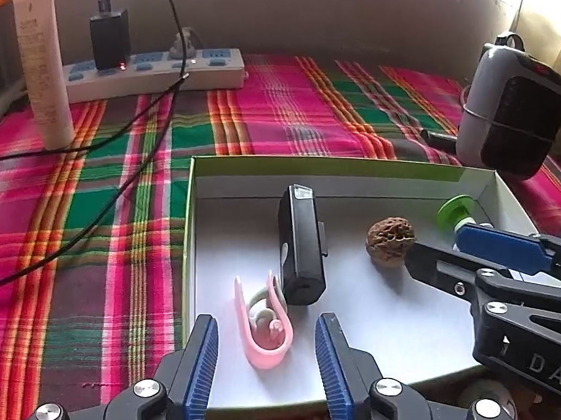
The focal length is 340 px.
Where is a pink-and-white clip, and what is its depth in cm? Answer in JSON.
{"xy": [267, 331], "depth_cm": 15.1}
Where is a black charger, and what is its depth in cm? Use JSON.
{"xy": [109, 28], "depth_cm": 28.2}
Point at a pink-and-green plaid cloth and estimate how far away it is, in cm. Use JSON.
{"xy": [91, 324], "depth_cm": 15.7}
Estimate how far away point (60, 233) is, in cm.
19.3
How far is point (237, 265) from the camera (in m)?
0.189
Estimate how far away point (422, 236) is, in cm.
21.8
